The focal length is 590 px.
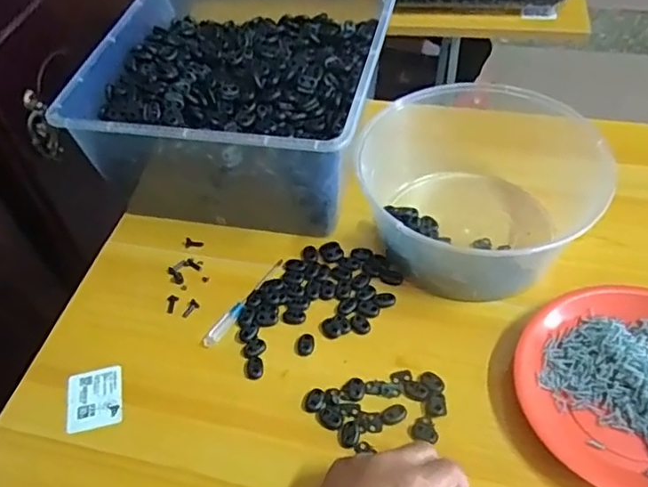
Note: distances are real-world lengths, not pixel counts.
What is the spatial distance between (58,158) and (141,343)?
29.5cm

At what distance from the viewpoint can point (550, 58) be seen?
178.0 centimetres

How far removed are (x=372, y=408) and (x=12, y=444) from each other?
0.311 m

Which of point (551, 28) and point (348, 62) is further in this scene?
point (551, 28)

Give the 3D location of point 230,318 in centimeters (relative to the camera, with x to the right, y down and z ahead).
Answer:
(-9.1, 7.3, 56.7)

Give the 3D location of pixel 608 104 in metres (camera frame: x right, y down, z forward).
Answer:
(0.850, -0.410, 1.843)

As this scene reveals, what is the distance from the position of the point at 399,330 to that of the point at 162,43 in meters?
0.447

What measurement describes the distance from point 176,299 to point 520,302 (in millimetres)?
339

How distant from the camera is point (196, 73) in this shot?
0.681 m

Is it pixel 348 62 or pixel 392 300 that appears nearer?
pixel 392 300

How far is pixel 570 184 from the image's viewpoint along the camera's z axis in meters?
0.607

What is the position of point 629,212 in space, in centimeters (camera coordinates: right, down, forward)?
(31.3, -3.0, 62.4)

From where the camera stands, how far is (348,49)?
68.1 centimetres

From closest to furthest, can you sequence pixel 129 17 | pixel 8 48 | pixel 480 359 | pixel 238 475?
pixel 238 475
pixel 480 359
pixel 8 48
pixel 129 17

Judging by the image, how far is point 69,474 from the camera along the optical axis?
47.7 centimetres

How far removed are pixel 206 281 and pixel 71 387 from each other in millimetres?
164

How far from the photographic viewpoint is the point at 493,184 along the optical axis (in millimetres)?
656

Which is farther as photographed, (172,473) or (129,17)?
(129,17)

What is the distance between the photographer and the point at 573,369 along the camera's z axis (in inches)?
19.99

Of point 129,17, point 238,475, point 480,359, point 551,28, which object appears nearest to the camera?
point 238,475

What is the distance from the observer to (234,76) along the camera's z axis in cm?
66.8

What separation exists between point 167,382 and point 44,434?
0.370ft

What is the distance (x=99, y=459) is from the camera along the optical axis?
488 millimetres
